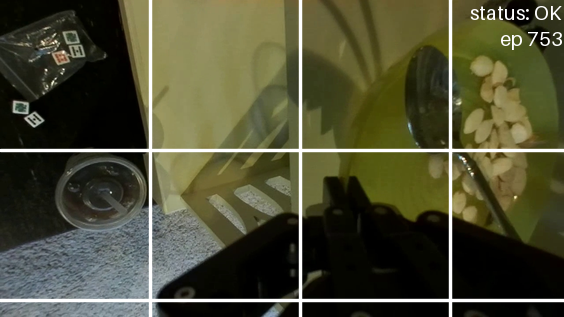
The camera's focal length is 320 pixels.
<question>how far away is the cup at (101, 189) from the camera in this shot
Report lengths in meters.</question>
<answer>0.370 m</answer>
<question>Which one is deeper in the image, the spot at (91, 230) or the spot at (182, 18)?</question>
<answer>the spot at (182, 18)</answer>
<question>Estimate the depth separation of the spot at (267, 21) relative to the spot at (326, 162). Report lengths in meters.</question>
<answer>0.286 m</answer>
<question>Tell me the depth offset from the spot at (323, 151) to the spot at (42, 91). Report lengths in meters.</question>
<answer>0.221 m</answer>
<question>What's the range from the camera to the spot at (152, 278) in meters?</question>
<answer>1.074 m</answer>
